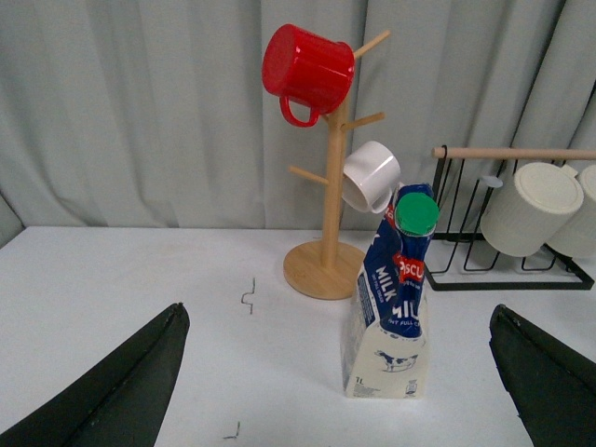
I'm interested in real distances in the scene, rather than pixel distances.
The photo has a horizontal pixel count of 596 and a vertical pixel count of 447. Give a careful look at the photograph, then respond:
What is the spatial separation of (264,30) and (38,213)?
0.476 metres

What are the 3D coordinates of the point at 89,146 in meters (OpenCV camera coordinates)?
(-0.294, -0.117, 0.521)

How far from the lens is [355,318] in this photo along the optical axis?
0.375m

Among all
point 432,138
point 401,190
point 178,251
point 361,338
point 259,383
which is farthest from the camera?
point 178,251

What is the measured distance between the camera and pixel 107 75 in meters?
0.470

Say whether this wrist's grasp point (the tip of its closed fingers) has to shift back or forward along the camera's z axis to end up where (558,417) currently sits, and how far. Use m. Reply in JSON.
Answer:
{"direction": "back", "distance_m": 0.024}

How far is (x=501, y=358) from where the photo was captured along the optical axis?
0.094m

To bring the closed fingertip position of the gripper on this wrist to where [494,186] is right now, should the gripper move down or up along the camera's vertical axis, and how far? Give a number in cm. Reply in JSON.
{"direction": "up", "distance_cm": 6.9}

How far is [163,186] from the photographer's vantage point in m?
0.571

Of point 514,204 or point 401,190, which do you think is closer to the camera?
point 401,190

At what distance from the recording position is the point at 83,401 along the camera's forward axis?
0.065 meters

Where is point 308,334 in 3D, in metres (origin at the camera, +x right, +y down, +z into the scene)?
(0.013, 0.122, 0.432)

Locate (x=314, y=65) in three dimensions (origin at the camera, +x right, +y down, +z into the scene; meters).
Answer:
(0.015, -0.154, 0.348)

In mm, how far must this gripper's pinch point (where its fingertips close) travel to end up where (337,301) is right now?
387

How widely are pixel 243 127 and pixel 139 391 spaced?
0.470 m

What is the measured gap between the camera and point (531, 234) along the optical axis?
1.428 feet

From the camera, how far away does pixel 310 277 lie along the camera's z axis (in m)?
0.501

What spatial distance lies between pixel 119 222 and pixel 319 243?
1.100 ft

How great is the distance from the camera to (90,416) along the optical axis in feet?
0.204

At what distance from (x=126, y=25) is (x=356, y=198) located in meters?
0.356

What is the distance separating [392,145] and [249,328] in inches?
12.25

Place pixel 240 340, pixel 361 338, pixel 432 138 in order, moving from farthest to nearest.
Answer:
pixel 432 138, pixel 240 340, pixel 361 338

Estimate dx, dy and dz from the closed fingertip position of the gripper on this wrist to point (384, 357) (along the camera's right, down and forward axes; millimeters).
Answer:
(63, 85, 208)

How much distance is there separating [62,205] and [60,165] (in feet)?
0.263

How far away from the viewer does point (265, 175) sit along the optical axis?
21.41 inches

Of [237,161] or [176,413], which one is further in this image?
[237,161]

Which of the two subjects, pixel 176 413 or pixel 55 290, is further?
pixel 55 290
